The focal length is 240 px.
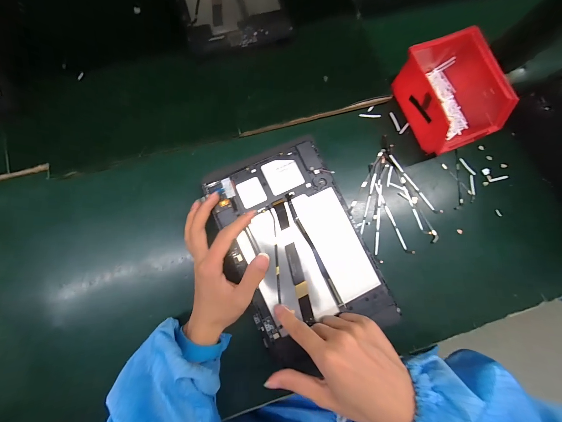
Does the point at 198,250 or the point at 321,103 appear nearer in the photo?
the point at 198,250

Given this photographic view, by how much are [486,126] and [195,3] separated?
0.465 m

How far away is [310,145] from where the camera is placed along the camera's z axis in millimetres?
308

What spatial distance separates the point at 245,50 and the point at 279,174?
0.646 ft

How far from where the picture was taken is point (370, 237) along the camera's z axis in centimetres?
35.0

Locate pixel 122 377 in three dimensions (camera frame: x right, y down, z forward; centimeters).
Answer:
(-18.5, 19.3, 28.3)

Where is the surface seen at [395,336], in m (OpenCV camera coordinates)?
(0.154, 0.169, 0.327)

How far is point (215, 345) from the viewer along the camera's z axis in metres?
0.291

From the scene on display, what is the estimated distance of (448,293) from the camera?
1.149ft

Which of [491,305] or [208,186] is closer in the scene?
[208,186]

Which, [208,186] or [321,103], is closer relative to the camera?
[208,186]

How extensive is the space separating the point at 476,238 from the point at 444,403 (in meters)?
0.254

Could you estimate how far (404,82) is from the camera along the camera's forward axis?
355mm

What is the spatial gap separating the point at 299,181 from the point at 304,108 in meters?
0.137

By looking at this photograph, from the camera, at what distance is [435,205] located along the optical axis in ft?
1.193

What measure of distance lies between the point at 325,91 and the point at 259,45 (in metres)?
0.116

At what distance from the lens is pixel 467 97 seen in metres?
0.370

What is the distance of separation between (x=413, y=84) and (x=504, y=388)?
0.367 m

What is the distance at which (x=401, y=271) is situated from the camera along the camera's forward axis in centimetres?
34.6

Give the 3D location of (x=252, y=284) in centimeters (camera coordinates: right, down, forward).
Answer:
(-3.0, 7.8, 25.8)

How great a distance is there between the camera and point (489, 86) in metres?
0.337
